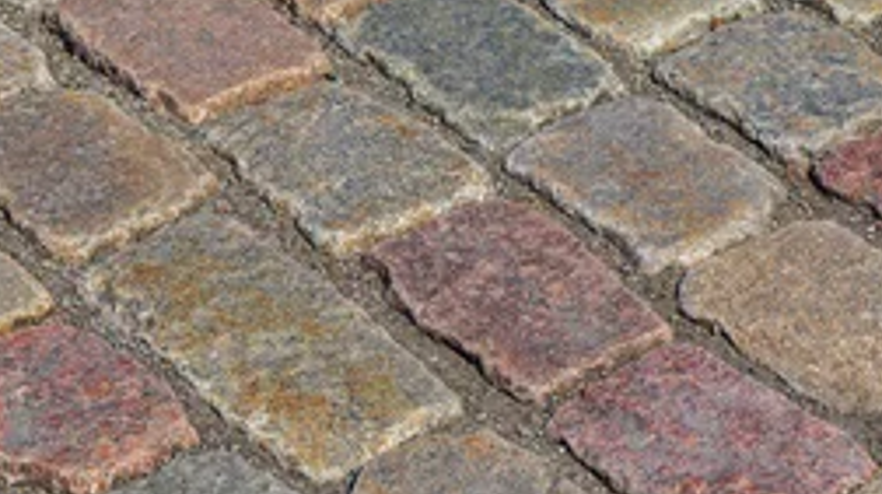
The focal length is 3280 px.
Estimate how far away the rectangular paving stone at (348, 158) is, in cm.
339.5
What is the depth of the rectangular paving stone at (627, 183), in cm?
338.9
